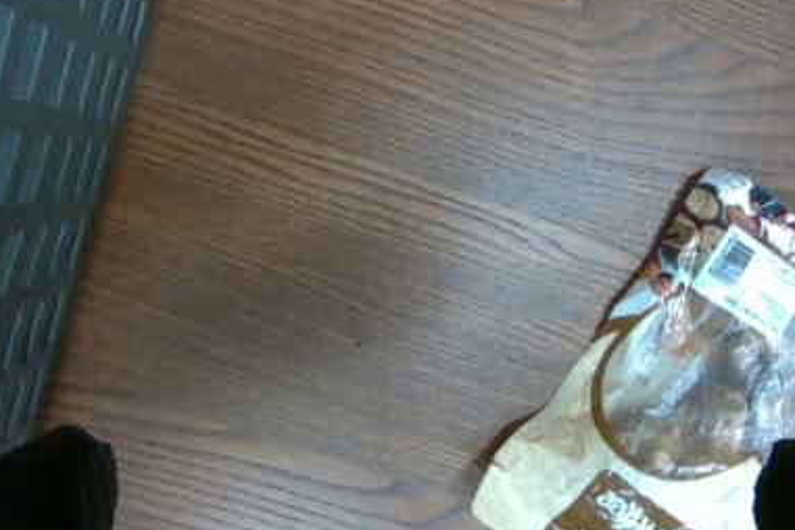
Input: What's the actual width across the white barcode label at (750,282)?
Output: 4.9 centimetres
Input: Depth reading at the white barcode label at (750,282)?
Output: 34.6 centimetres
